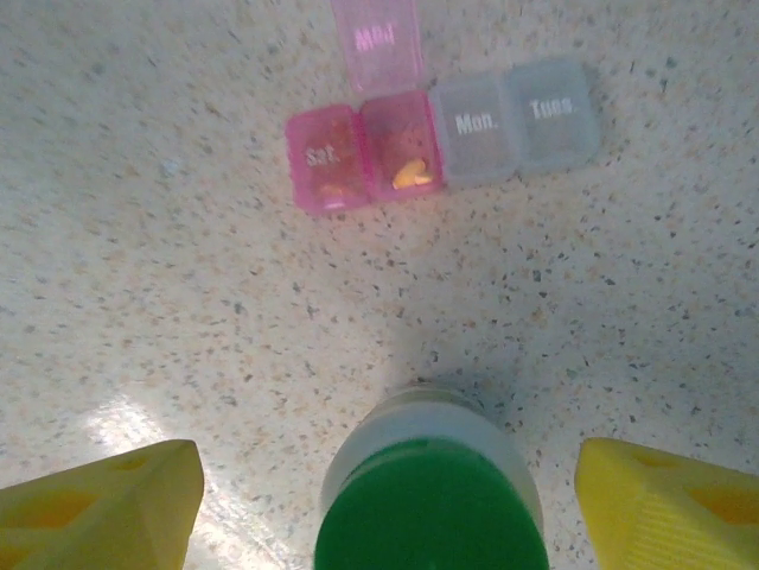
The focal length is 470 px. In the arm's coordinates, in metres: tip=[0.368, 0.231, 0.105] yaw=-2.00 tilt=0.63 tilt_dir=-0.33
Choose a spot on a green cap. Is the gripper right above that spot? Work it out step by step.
Green cap: pixel (425, 505)
Spot straight below the gripper: (388, 462)
Error right in the picture ≈ 0.007 m
Error up in the picture ≈ -0.003 m
Picture right, in the arm's axes = (cos(yaw), sin(yaw)) = (cos(-2.00), sin(-2.00)) = (-0.416, -0.909)
Picture up, in the arm's axes = (-sin(yaw), cos(yaw)) = (0.909, -0.416)
Move = error right * picture right + error up * picture up = 0.007 * (-0.416, -0.909) + (-0.003) * (0.909, -0.416) = (-0.006, -0.005) m
Goal = tip + move = (0.368, 0.231) + (-0.006, -0.005) = (0.362, 0.226) m
Length of the move = sqrt((-0.006)^2 + (-0.005)^2) = 0.008 m
Lined up (within 0.02 m)? 0.008 < 0.02, so yes
